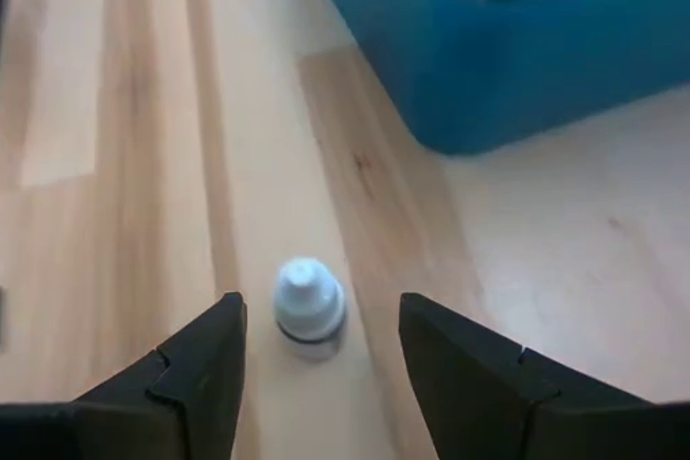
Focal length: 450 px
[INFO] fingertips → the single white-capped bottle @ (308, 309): 0.4 inches.
